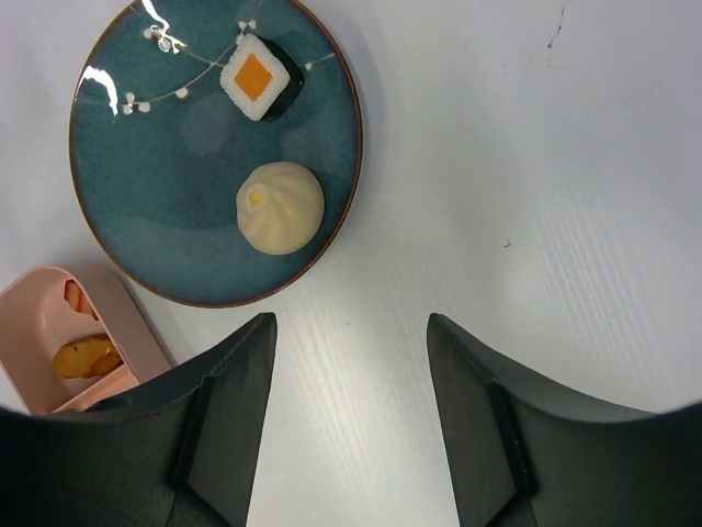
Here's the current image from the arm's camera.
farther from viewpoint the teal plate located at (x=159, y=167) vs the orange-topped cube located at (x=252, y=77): The teal plate.
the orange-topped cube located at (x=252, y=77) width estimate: 20 mm.
